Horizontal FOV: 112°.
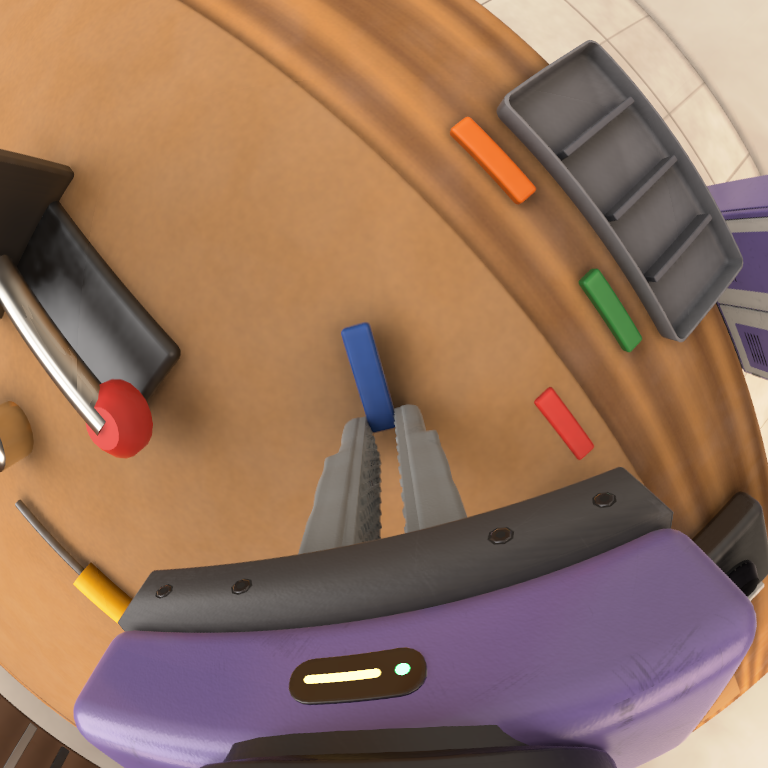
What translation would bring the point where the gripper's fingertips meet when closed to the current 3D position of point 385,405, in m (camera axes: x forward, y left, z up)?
(-0.009, 0.001, 0.014)

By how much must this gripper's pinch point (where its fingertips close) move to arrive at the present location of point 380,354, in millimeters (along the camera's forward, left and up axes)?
(3, 3, 38)

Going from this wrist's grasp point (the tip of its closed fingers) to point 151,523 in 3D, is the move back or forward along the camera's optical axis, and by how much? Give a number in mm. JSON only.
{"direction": "forward", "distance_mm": 32}

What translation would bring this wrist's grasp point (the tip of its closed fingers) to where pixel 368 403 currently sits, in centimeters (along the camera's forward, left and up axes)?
(-0.9, 0.8, 1.5)

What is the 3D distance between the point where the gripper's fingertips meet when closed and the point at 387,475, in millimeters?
32

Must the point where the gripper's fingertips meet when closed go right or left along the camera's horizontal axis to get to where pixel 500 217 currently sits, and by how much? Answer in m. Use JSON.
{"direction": "right", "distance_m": 0.056}

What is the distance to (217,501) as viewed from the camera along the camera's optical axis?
0.210 m

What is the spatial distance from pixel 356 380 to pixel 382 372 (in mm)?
12

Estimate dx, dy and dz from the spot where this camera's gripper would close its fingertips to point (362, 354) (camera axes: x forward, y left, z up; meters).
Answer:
(-0.015, 0.011, 0.037)

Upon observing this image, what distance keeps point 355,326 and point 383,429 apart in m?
0.049

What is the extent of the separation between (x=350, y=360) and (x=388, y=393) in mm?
23

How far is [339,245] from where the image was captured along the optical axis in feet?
0.570

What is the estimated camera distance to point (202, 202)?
167mm

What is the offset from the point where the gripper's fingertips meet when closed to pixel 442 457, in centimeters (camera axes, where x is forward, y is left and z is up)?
(-6.3, -1.7, 0.1)

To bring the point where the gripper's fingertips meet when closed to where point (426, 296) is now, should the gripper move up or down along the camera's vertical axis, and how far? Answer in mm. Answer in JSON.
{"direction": "up", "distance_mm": 65}

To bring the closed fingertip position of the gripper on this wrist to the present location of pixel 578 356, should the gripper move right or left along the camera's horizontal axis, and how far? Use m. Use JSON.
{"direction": "right", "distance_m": 0.104}

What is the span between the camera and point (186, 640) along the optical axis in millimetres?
52

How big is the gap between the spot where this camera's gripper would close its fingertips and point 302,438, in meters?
0.046

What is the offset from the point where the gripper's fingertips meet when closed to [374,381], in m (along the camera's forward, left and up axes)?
(-0.012, 0.006, 0.025)

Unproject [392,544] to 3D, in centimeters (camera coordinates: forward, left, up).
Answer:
(7.0, -0.2, -3.0)
